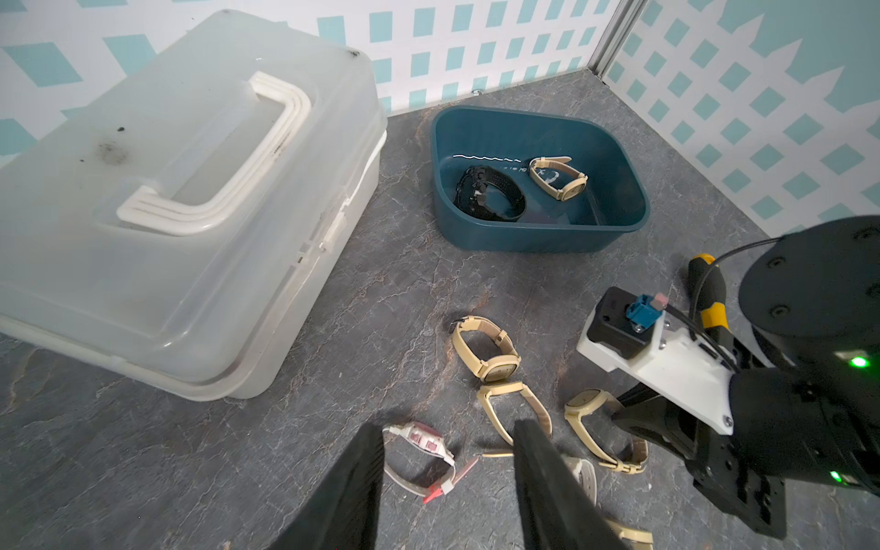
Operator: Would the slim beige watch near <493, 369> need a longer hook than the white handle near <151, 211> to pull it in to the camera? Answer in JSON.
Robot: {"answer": "yes"}
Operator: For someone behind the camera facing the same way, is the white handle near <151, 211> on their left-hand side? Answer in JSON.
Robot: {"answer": "yes"}
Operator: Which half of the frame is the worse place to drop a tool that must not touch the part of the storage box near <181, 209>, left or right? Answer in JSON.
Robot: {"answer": "left"}
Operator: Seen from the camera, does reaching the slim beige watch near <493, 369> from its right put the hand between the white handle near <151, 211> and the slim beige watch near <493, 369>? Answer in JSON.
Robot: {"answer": "no"}
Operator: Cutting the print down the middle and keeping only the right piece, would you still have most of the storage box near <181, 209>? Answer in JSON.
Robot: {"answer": "no"}
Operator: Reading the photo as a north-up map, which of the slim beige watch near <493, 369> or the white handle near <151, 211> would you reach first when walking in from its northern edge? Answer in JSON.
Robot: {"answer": "the white handle"}
